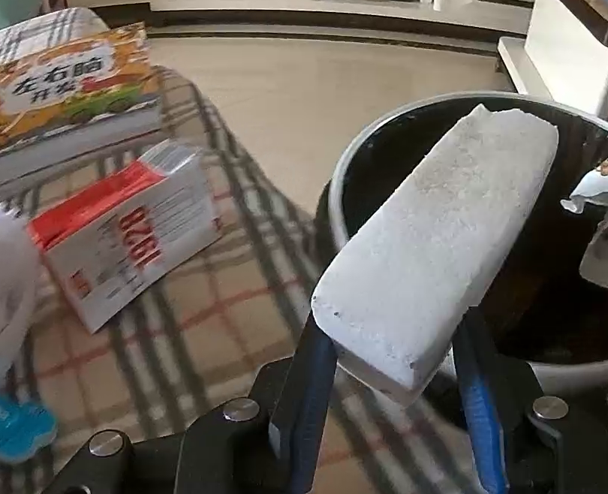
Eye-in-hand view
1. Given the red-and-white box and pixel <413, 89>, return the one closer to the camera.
the red-and-white box
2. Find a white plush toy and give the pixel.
I can't tell, because I don't see any white plush toy.
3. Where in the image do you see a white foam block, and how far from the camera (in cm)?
<441, 246>, 11 centimeters
